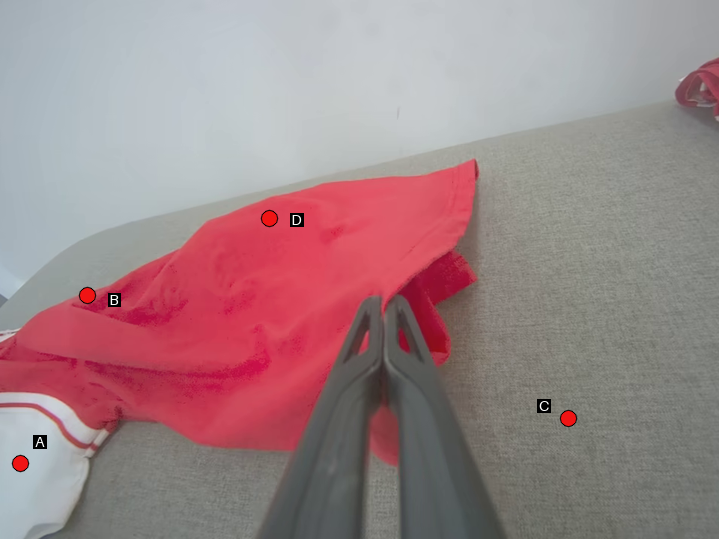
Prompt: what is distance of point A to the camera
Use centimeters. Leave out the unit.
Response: 23

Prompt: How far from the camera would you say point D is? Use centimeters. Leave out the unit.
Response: 31

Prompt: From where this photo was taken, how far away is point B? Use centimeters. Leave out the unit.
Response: 33

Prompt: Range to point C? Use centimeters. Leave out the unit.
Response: 15

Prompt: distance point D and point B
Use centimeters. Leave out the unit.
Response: 17

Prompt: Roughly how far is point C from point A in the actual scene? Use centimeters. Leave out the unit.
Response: 32

